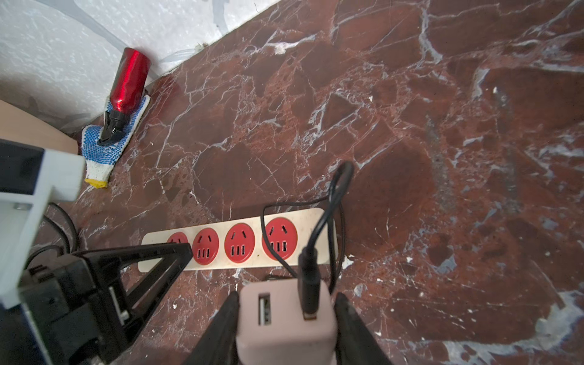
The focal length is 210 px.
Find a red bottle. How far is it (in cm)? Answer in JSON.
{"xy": [132, 69], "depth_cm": 40.5}
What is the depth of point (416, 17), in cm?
23.4
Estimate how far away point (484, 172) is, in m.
0.169
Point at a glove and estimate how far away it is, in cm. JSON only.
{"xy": [102, 157], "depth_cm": 42.3}
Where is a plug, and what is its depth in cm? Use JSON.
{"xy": [309, 276], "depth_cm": 7.1}
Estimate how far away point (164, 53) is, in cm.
43.8
